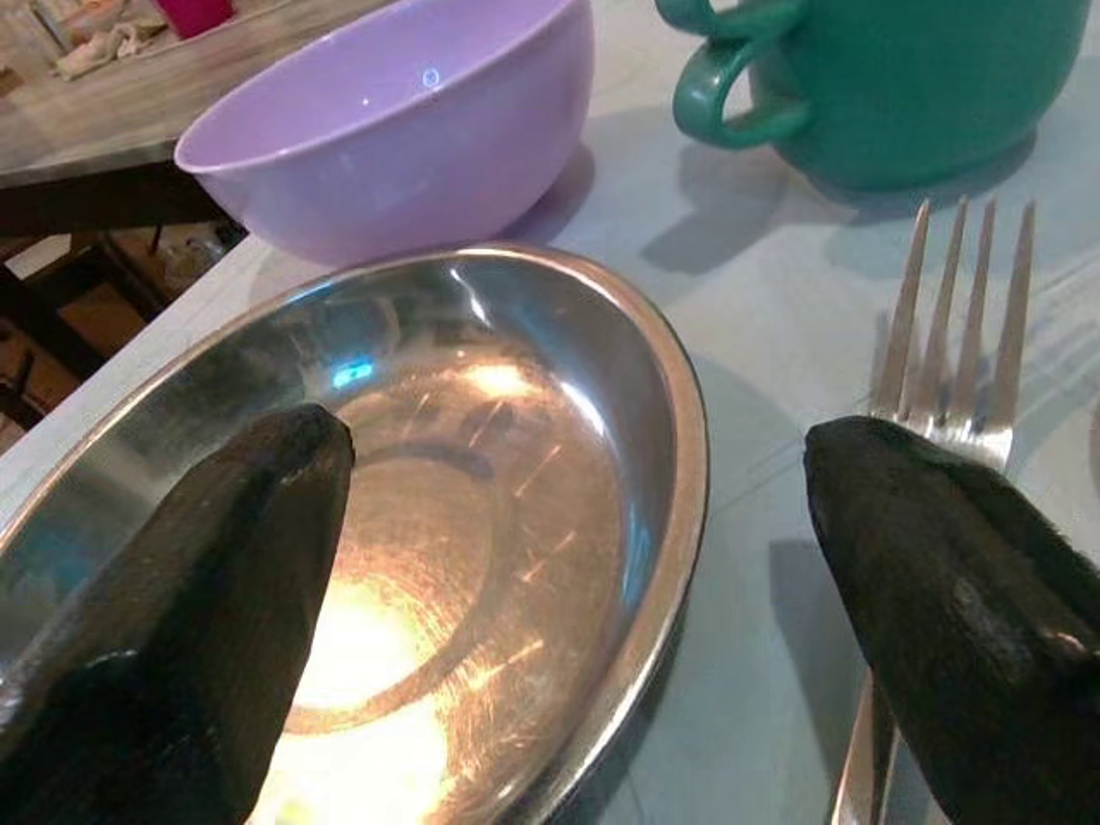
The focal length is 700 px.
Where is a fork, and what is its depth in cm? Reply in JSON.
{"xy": [968, 430], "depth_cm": 12.2}
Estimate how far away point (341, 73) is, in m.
0.27
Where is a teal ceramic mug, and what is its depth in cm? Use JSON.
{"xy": [877, 93], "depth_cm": 15.1}
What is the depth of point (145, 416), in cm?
18.3
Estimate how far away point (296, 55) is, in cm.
26.3
